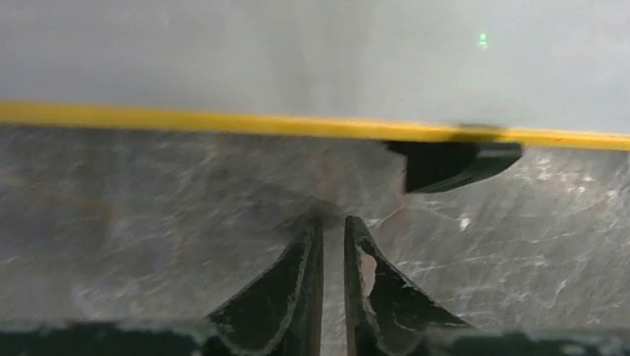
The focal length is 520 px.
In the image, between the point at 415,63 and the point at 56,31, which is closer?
the point at 56,31

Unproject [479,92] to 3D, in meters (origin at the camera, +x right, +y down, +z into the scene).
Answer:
(0.048, -0.025, 0.147)

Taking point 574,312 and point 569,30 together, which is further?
point 574,312

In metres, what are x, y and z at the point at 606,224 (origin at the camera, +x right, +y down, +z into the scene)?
(0.108, 0.017, 0.186)

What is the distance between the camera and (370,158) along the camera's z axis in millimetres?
144

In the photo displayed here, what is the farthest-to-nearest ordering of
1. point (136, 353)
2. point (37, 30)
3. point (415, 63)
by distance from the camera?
point (415, 63) → point (37, 30) → point (136, 353)

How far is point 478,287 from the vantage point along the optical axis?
0.610ft

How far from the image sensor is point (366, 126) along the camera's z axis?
141mm

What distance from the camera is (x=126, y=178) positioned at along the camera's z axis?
5.09 inches

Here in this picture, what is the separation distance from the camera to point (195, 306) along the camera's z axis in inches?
6.18

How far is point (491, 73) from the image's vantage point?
14.5 cm

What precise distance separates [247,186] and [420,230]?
0.194ft

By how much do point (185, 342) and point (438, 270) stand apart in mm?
150

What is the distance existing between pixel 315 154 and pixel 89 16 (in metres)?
0.063

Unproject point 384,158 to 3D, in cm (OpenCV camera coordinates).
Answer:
(2.0, -0.5, 14.5)

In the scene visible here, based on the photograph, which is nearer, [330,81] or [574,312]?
[330,81]

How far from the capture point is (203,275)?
0.496 ft

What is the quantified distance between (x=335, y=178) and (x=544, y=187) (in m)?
0.074

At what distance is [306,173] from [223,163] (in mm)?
23

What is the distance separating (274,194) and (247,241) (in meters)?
0.017

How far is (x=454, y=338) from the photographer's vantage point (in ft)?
0.114

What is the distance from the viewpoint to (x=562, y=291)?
0.658 ft

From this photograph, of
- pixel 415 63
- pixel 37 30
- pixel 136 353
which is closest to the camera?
pixel 136 353
